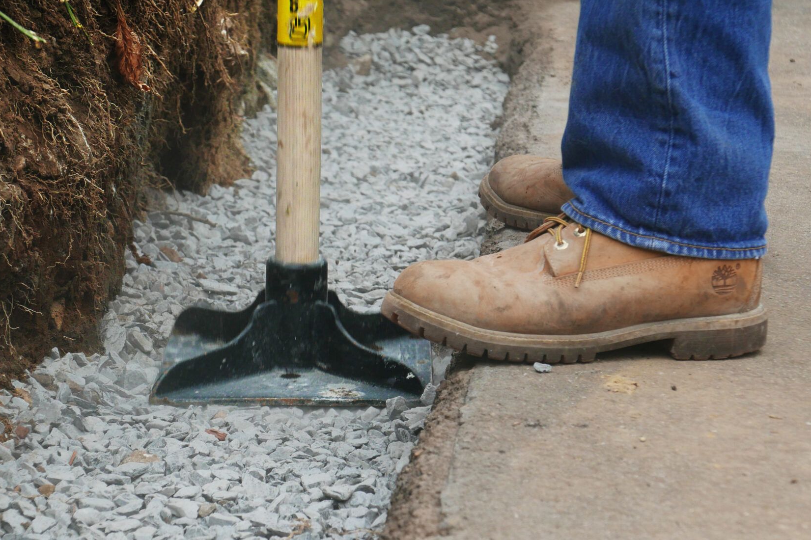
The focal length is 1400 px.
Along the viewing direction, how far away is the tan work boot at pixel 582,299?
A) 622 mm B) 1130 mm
B)
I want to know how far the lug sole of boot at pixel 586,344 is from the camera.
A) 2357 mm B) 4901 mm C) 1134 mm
C)
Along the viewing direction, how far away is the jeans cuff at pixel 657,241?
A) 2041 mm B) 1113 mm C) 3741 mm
B)
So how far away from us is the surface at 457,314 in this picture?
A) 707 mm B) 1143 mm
B)
